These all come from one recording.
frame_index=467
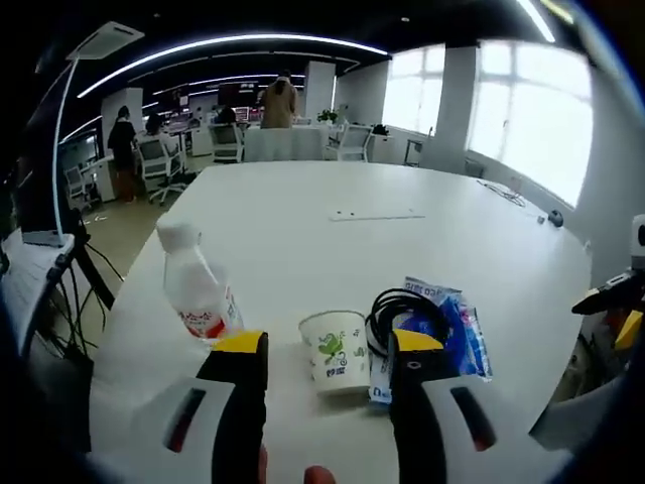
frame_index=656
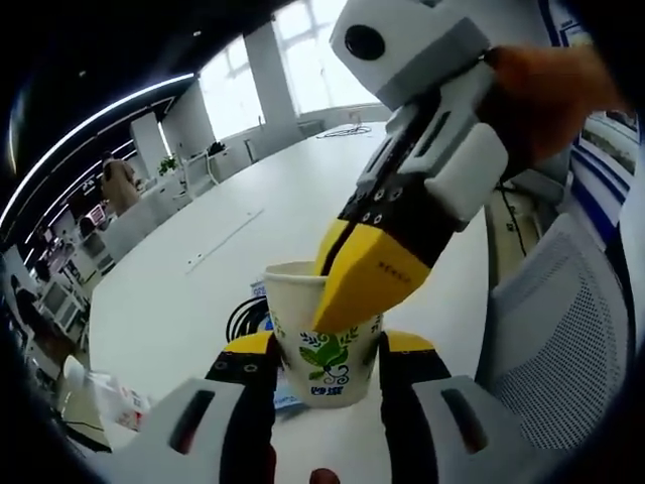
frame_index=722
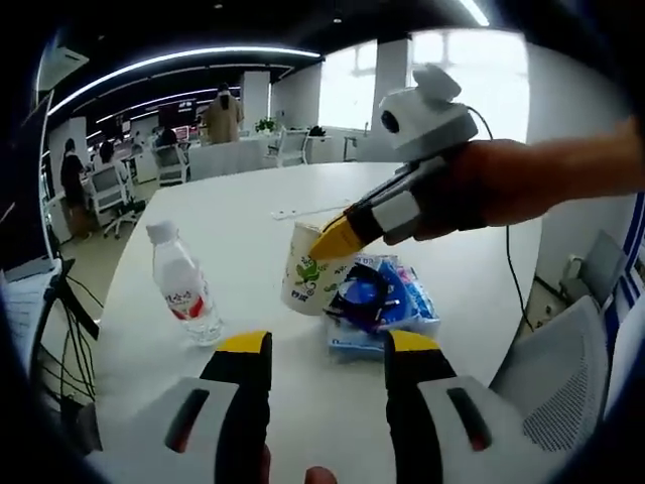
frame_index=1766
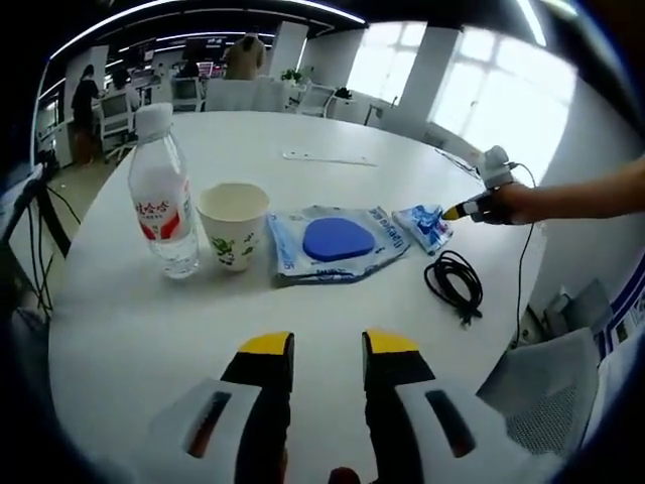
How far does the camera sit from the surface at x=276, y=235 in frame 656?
46.7 centimeters
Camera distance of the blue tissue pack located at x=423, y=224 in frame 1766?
35.2 centimeters
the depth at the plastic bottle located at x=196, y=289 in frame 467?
13.2 centimeters
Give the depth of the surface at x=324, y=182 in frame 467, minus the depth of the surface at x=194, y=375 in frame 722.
54.5 centimeters
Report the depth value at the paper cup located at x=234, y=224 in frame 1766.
17.1 centimeters
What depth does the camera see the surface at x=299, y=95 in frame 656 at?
242.4 centimeters
